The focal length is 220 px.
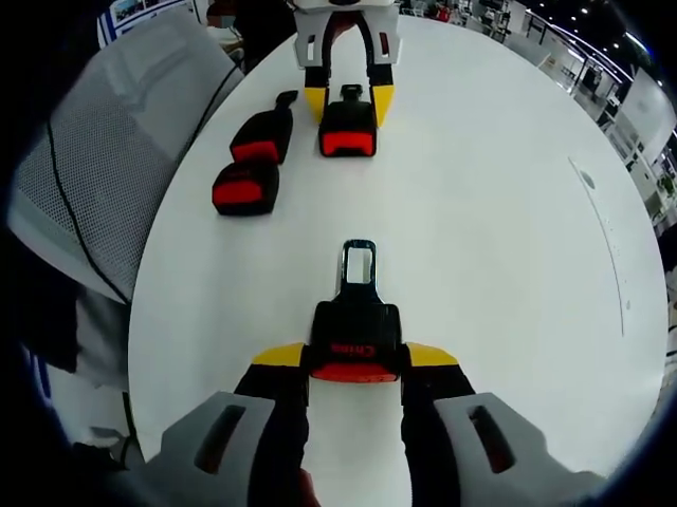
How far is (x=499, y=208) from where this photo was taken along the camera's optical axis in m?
0.176

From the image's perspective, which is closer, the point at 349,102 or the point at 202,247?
the point at 202,247

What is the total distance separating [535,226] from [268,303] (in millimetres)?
256

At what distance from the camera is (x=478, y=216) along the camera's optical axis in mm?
172

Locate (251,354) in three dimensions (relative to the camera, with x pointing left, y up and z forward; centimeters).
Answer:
(6.3, -6.8, 12.9)

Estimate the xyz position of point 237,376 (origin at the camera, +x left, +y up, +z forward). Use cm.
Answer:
(7.3, -8.4, 12.2)

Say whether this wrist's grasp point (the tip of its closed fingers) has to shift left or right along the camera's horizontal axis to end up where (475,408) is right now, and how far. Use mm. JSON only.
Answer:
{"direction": "right", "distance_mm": 39}

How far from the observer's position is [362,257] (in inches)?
6.01

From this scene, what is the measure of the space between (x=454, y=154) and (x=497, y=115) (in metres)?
0.183

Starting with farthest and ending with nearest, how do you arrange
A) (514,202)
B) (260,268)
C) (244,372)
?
(514,202), (260,268), (244,372)

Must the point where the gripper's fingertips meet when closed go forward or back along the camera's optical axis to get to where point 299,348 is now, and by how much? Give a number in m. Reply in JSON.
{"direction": "back", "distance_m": 0.024}

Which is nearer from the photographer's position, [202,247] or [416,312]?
[416,312]

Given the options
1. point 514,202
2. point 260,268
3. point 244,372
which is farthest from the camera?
point 514,202

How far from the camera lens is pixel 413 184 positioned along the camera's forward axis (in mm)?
185

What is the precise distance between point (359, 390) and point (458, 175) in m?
0.203

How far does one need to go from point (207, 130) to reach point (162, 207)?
136 millimetres

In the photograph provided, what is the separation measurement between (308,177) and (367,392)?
0.573 ft

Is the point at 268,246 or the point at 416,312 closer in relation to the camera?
the point at 416,312

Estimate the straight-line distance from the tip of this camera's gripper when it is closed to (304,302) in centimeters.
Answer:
4.7

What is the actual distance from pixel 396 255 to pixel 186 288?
0.551 ft

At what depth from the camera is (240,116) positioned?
24.7cm

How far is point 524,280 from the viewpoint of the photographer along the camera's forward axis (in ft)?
0.478

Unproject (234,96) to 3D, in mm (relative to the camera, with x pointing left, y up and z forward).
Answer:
(190, 267, 279)

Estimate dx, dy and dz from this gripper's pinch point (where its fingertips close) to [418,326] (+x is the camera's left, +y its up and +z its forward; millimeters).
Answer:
(-43, 13, 11)

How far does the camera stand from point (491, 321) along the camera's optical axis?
134 millimetres

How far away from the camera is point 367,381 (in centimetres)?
10.8

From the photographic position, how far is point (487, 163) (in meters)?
0.202
